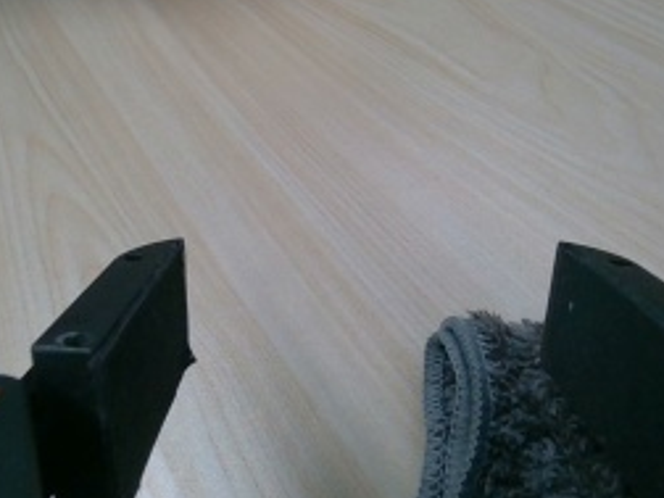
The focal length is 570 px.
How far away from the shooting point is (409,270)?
0.173 metres

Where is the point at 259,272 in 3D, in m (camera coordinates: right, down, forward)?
(-0.023, 0.007, 0.178)

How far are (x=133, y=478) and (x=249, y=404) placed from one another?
0.077 m

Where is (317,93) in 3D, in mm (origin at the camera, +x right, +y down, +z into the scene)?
(-6, -63, 230)

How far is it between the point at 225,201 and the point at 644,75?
159 mm

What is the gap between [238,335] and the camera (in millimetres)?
166

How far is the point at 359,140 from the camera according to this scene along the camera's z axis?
0.209m

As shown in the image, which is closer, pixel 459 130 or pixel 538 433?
pixel 538 433

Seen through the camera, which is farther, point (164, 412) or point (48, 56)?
point (48, 56)

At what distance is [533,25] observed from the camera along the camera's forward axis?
23.8 cm

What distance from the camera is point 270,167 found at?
0.679ft

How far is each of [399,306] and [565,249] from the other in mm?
72

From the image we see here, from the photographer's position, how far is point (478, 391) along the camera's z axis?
0.119 m

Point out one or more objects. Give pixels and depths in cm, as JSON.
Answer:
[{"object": "fuzzy cloth", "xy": [517, 459], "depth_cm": 11.7}]

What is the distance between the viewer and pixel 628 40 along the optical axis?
22.4 centimetres

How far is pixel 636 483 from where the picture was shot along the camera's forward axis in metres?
0.078

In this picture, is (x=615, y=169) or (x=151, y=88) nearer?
(x=615, y=169)

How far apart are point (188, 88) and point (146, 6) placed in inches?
3.29
